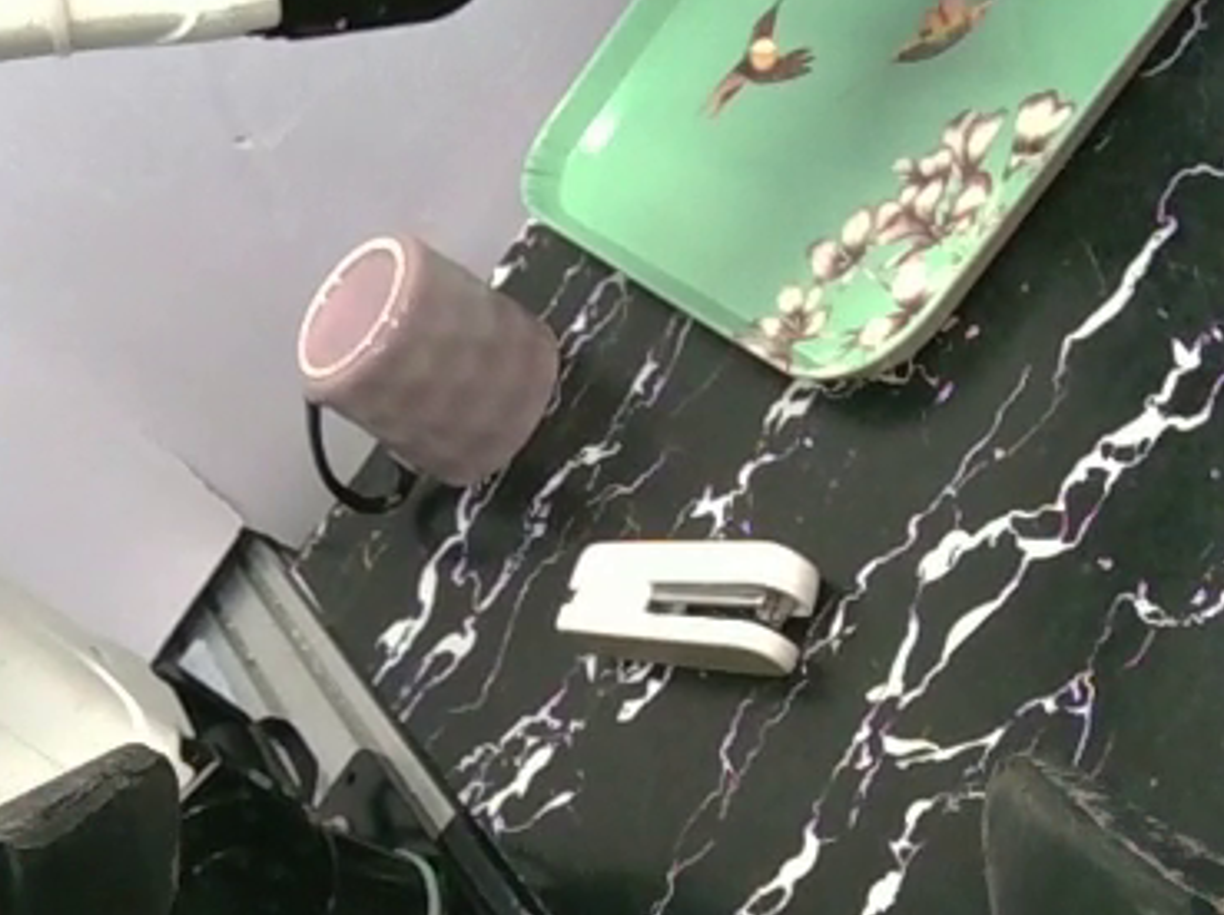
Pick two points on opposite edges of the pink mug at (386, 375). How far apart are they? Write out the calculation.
True size: about 10.8 cm
Opposite edges: (305, 322), (511, 456)
Size in the image = sqrt((511 - 305)^2 + (456 - 322)^2) = 246 px
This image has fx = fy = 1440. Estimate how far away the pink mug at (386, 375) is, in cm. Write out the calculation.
Depth = focal length * true size / size in the image = 1440 * 10.8 / 246 = 63.2 cm
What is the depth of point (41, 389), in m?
0.693
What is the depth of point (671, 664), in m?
0.525
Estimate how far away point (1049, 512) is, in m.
0.445
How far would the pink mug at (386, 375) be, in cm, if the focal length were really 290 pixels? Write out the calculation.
Depth = focal length * true size / size in the image = 290 * 10.8 / 246 = 12.7 cm
